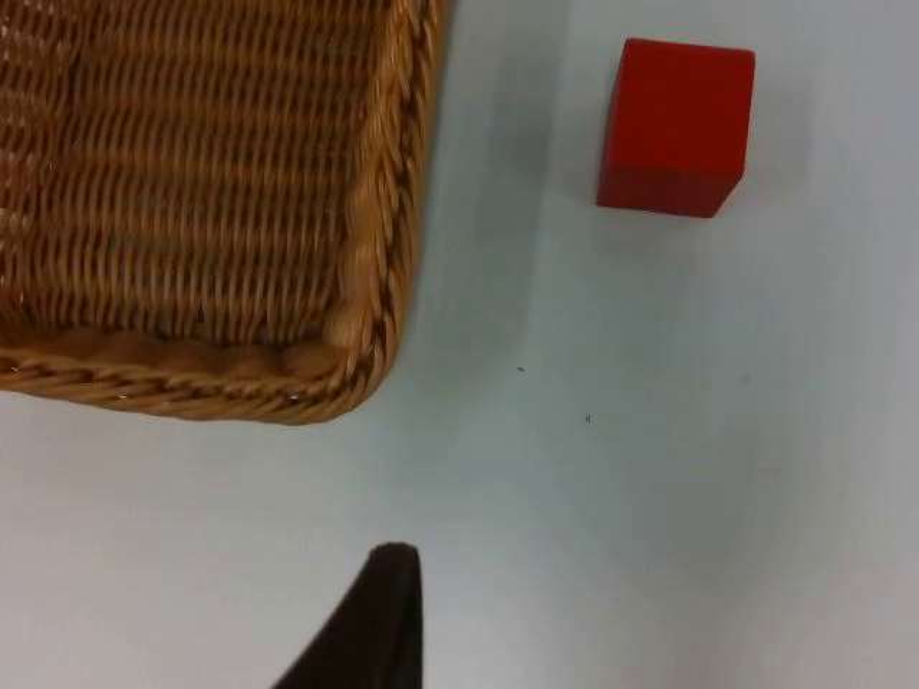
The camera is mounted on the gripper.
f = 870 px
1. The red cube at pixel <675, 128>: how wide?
The estimated width of the red cube at pixel <675, 128> is 0.051 m.
